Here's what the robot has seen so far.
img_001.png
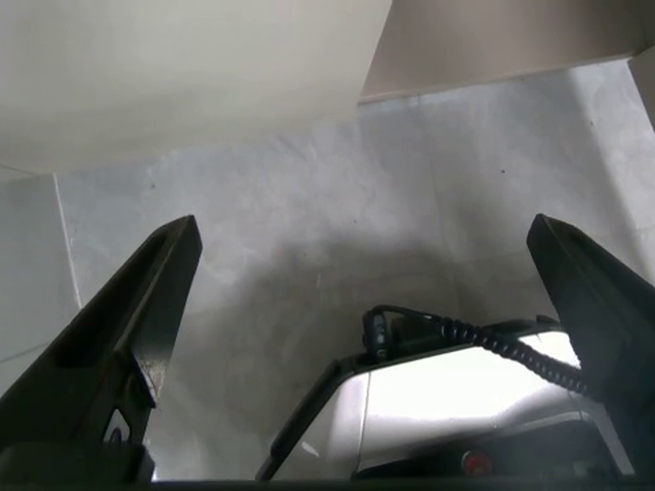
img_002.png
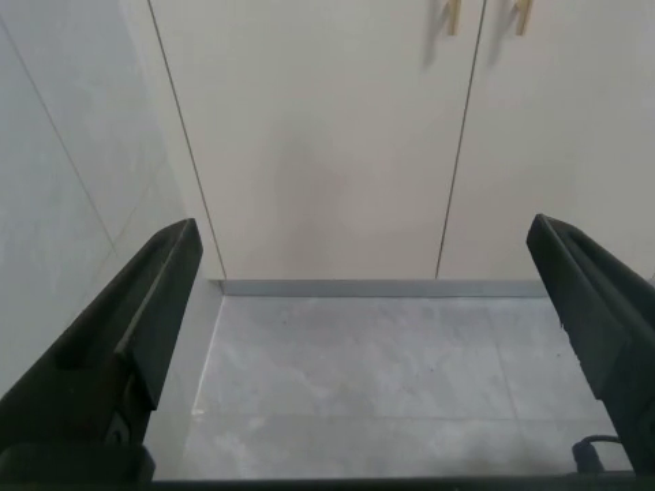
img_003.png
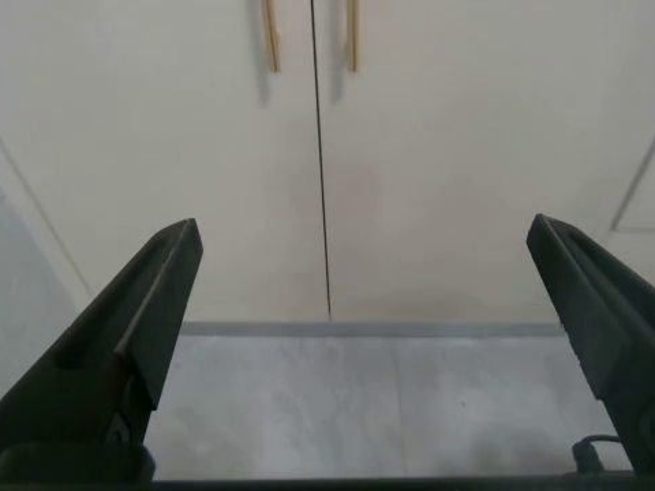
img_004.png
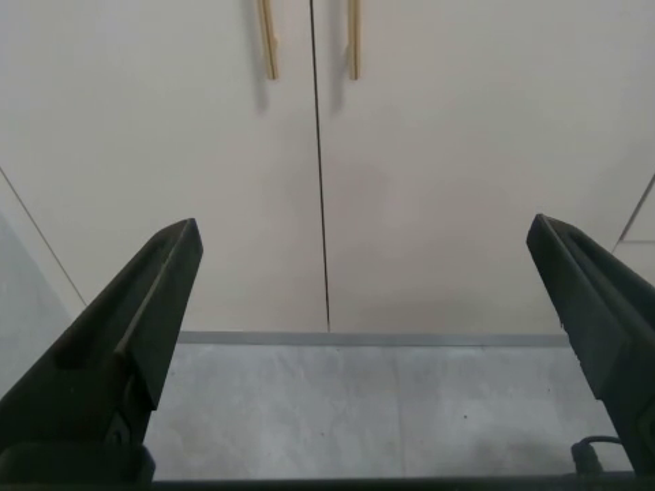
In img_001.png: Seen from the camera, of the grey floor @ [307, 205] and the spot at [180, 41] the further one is the grey floor @ [307, 205].
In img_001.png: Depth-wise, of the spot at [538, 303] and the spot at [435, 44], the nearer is the spot at [435, 44].
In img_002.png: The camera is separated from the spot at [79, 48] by 18.4 inches.
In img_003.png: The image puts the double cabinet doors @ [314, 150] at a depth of 21.6 inches.
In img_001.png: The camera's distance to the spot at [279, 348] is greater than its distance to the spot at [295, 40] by 14.2 inches.
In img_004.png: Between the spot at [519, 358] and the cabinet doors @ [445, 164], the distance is 19.0 inches.
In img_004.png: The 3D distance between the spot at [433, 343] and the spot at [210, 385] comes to 16.6 inches.
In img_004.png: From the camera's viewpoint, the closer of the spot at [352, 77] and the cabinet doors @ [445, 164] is the spot at [352, 77].
